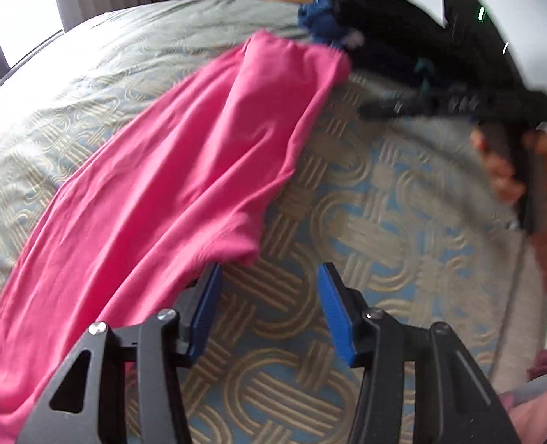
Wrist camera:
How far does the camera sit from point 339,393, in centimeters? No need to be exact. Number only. 12
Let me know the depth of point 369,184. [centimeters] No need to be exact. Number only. 19
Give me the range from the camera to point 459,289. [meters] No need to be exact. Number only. 0.15
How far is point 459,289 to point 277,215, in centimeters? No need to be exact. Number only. 17
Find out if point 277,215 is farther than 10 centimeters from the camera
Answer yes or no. yes
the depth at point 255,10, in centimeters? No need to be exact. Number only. 42
